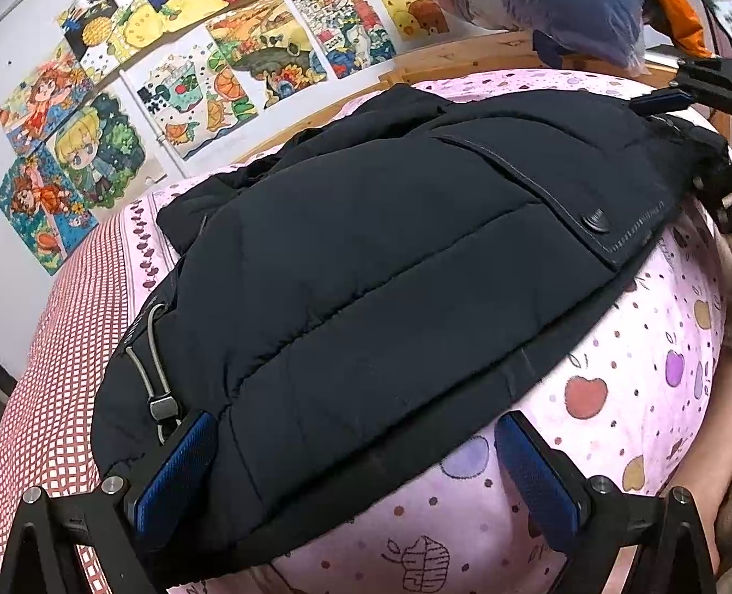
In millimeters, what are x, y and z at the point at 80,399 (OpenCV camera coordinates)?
(-218, 74, 180)

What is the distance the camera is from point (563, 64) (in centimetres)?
42.7

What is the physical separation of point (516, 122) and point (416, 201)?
0.088 meters

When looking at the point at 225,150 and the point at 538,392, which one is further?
the point at 225,150

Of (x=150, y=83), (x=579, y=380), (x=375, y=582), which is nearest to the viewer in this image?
(x=375, y=582)

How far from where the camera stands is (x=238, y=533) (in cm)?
7.8

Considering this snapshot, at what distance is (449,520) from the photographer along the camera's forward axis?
0.078 metres

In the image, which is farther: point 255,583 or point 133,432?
point 133,432

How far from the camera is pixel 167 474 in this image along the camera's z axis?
6.7 cm

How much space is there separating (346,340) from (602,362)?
88 mm

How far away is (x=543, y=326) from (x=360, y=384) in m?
0.058

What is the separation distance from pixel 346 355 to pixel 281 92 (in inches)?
39.86

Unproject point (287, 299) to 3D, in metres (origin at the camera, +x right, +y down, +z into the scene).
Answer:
(-0.025, 0.001, 0.107)

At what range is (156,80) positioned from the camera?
0.653m

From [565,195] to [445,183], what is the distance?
0.047 m

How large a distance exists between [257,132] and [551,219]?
97.0 cm

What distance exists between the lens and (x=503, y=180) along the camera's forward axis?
0.387ft

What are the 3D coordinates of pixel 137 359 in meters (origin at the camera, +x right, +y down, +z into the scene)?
(-0.094, 0.024, 0.114)

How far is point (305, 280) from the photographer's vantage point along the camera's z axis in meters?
0.108

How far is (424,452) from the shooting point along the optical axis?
0.279ft

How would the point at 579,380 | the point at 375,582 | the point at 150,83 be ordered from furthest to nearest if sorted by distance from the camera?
the point at 150,83 > the point at 579,380 > the point at 375,582

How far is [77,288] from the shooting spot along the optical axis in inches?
13.26

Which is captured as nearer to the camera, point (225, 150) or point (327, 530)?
point (327, 530)
